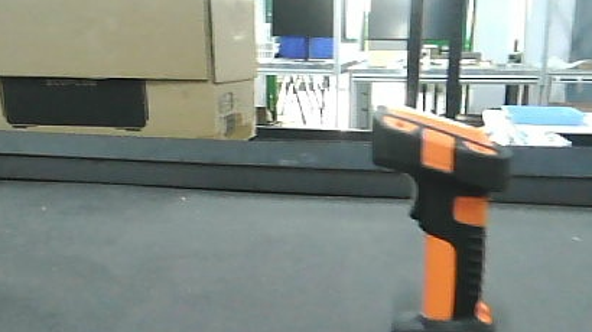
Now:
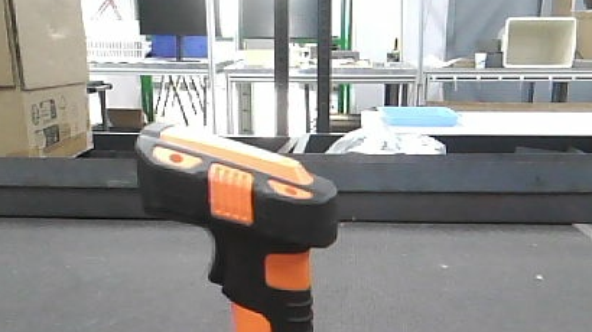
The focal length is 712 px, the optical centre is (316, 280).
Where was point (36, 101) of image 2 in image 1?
[222, 93]
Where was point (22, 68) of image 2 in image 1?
[214, 65]
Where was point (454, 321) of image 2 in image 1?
[586, 278]
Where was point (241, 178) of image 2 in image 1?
[445, 139]
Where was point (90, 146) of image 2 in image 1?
[254, 134]
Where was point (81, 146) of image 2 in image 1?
[248, 133]
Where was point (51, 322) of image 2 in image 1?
[255, 263]
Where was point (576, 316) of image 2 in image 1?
out of view
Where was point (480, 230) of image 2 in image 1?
out of view
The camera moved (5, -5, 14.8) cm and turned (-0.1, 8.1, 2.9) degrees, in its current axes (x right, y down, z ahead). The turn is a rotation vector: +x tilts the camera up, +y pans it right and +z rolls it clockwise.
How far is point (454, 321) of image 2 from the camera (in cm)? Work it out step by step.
Same point in image 1: (586, 278)
Lens distortion: small
Corrected for the turn = (586, 278) rotated by (0.1, -8.1, -2.9) degrees = (476, 266)
Disparity in y = 266 - 321 = -55 px
Pixels from centre = 266 - 280 = -14 px
Depth = (focal length * move down - pixels from centre * move ahead) / disparity = (712 * (-5) - (-14) * 14.8) / (-55) = (-3560 - (-207.2)) / (-55) = -3352.8 / (-55) = 61.0 cm
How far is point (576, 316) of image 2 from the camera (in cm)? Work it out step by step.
Same point in image 1: out of view, so can't triangulate
Depth ~ 62.9 cm
